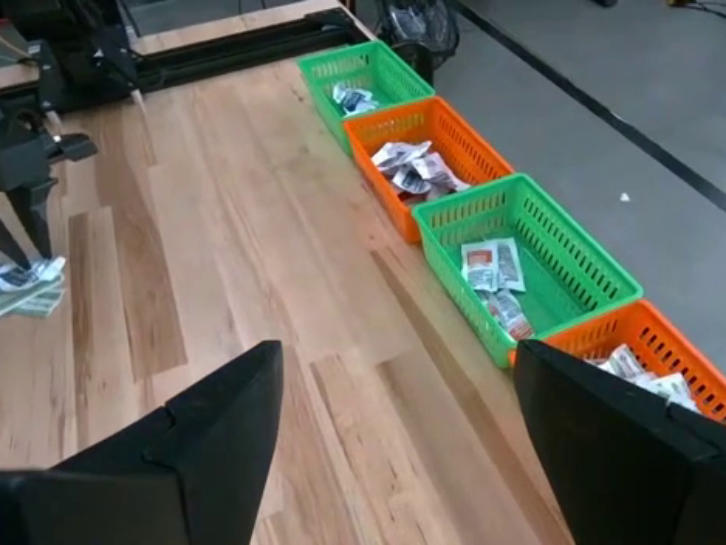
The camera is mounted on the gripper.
<question>Depth reading at the spot at pixel (194, 465)? Round it. Don't use digits.</question>
<answer>six centimetres</answer>
<question>The spot at pixel (602, 172) is how far from the camera? Round it. Don't use digits.</question>
<answer>one hundred eighty-two centimetres</answer>
<question>Tell me the distance from the viewpoint to the spot at pixel (669, 90). Round it. Don't use digits.</question>
<answer>two hundred fifteen centimetres</answer>
